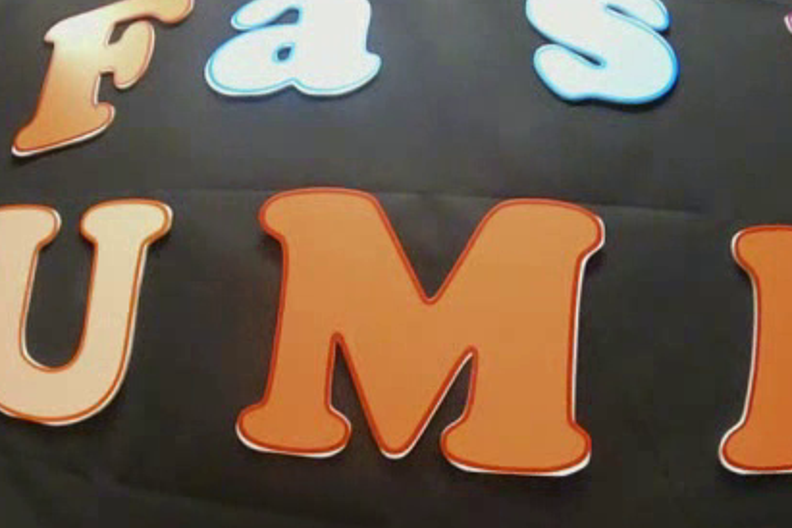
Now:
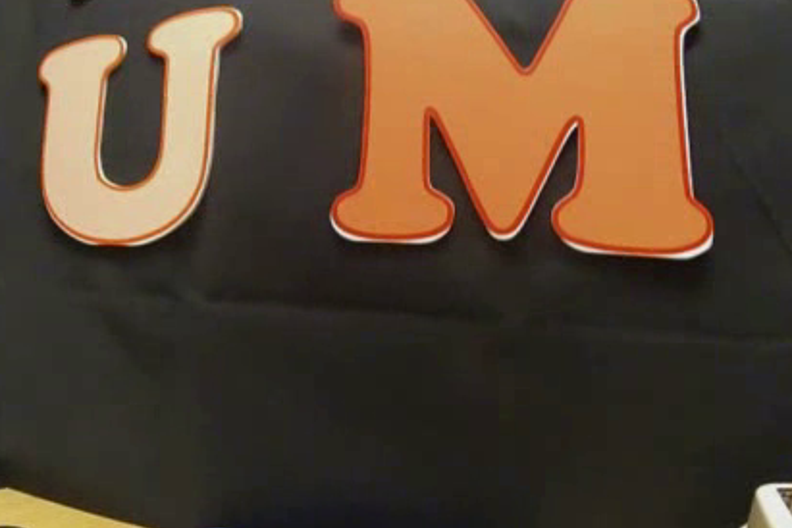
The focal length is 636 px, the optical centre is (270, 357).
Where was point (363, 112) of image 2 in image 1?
[275, 330]
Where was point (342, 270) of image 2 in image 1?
[245, 472]
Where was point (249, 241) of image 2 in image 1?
[161, 436]
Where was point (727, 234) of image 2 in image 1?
[604, 451]
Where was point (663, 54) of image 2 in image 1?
[563, 284]
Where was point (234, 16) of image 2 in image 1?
[164, 212]
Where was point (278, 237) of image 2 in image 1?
[188, 435]
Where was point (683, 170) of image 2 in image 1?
[567, 397]
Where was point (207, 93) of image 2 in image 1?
[131, 288]
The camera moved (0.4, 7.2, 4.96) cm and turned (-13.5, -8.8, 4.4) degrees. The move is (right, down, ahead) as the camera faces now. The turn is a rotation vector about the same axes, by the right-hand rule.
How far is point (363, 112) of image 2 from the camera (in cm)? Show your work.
In image 1: (275, 330)
Lens distortion: too large to triangulate
Depth ≈ 57.1 cm
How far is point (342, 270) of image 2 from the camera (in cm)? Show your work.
In image 1: (245, 472)
Lens distortion: too large to triangulate
Depth ≈ 60.7 cm
